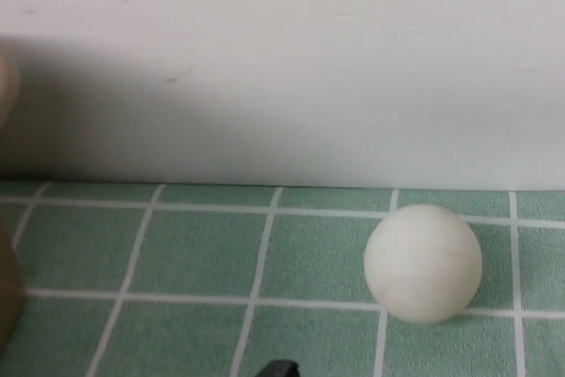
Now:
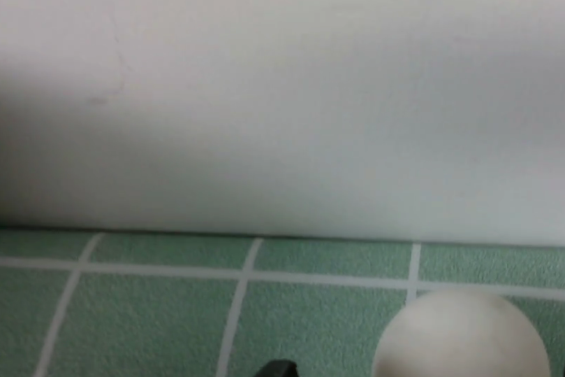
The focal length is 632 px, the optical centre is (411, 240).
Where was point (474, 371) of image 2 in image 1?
[430, 255]
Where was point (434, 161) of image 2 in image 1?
[405, 125]
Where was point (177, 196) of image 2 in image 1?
[221, 154]
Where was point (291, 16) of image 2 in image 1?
[308, 25]
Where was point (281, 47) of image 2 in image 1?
[300, 46]
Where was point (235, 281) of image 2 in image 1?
[264, 214]
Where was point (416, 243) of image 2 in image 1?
[395, 189]
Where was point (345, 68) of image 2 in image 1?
[343, 59]
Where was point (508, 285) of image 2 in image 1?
[461, 215]
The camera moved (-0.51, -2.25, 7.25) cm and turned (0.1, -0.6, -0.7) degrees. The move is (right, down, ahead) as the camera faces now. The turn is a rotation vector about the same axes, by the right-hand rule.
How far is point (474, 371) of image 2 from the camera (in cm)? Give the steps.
Match in image 1: (430, 255)
Lens distortion: small
Corrected for the turn = (430, 255) rotated by (-0.1, 0.6, 0.7) degrees = (436, 256)
Disparity in y = 256 - 371 = -115 px
Pixels from centre = 256 - 240 = 16 px
Depth = (focal length * move down - pixels from centre * move ahead) / disparity = (632 * (-2.25) - 16 * 7.25) / (-115) = (-1422 - 116) / (-115) = -1538 / (-115) = 13.4 cm
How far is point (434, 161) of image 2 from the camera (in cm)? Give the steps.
Match in image 1: (405, 125)
Lens distortion: small
Corrected for the turn = (405, 125) rotated by (-0.1, 0.6, 0.7) degrees = (413, 126)
Disparity in y = 126 - 161 = -35 px
Pixels from centre = 126 - 240 = -114 px
Depth = (focal length * move down - pixels from centre * move ahead) / disparity = (632 * (-2.25) - (-114) * 7.25) / (-35) = (-1422 - (-826.5)) / (-35) = -595.5 / (-35) = 17.0 cm
